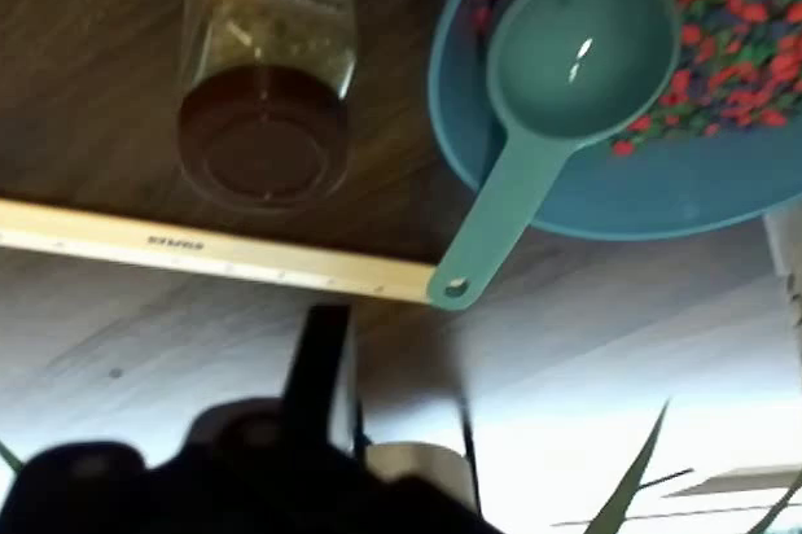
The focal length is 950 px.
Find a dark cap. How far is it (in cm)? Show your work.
Location: (261, 113)
Opposite edges: (179, 138), (347, 138)
Size in pixels = 347 − 179 = 168 px
True size ≈ 4.1 cm
Depth = focal length × true size ÷ size in pixels = 950 × 4.1 ÷ 168 = 23.2 cm
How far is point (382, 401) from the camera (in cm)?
58.7
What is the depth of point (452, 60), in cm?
29.0
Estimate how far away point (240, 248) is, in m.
0.44
